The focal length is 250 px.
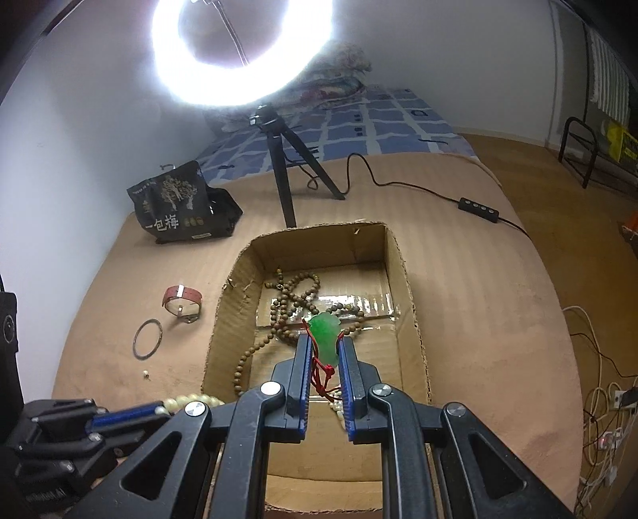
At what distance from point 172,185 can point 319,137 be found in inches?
19.21

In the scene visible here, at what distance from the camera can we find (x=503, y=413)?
0.527 ft

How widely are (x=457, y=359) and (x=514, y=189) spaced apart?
1.131 meters

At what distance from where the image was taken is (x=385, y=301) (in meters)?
0.260

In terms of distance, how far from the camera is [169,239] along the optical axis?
17.43 inches

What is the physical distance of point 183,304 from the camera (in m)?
0.333

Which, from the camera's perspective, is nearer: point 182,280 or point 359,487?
point 359,487

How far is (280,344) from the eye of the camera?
0.257 meters

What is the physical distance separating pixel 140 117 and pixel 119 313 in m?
0.722

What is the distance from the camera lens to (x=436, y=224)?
12.92 inches

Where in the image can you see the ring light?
[239, 52]

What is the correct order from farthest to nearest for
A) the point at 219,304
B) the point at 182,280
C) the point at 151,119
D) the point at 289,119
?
the point at 289,119 > the point at 151,119 > the point at 182,280 > the point at 219,304

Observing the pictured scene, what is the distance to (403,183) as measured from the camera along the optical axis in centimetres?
40.0

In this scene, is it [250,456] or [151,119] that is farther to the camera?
[151,119]

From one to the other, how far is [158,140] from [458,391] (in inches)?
43.11

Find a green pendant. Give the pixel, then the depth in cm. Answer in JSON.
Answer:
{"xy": [328, 333], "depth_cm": 12.2}

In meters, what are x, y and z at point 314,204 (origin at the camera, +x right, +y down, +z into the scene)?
(-0.010, -0.127, 0.416)

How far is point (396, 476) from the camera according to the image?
0.141 ft

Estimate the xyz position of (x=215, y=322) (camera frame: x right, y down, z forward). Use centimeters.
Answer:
(-10.1, 4.3, 21.8)
